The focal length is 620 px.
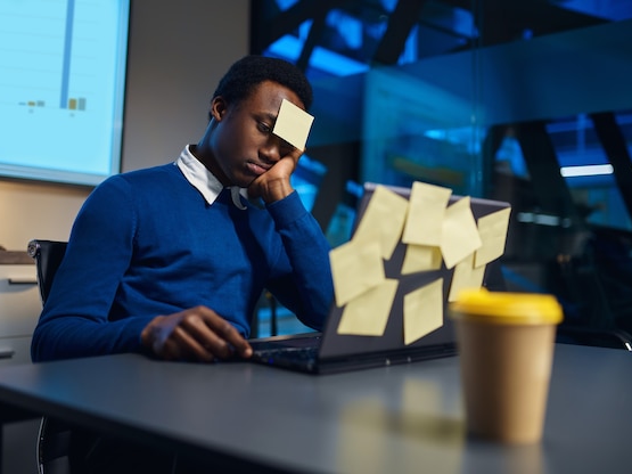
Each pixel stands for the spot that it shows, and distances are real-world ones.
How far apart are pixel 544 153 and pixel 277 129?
142 centimetres

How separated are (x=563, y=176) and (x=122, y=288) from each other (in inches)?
66.0

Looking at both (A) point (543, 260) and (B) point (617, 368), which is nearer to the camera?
(B) point (617, 368)

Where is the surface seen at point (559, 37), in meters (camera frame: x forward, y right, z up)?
(2.28, 0.89, 0.73)

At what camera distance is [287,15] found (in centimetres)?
322

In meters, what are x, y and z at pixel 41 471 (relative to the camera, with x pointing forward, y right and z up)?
(1.10, -0.49, -0.42)

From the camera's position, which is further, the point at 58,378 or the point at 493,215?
the point at 493,215

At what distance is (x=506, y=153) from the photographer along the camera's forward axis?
2387mm

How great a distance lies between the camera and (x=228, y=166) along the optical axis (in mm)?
1365

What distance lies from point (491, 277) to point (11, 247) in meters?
2.01

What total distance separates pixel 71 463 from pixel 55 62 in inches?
72.2

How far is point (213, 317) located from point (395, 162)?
2074 mm

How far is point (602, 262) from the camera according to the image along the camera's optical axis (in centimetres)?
215

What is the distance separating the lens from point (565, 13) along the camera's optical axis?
227 cm

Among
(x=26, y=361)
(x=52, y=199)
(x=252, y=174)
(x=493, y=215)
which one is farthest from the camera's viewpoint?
(x=52, y=199)

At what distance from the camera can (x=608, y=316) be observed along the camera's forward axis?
2.15 meters

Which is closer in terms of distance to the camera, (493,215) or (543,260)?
(493,215)

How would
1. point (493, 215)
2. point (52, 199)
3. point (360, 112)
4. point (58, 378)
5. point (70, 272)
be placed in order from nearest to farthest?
1. point (58, 378)
2. point (493, 215)
3. point (70, 272)
4. point (52, 199)
5. point (360, 112)

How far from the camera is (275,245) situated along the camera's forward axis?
1437 mm

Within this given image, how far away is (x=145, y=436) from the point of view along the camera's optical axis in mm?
498

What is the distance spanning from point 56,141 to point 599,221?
204 cm

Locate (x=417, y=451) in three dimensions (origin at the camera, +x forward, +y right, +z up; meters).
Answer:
(0.47, 0.08, -0.16)

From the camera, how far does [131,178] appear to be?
127cm
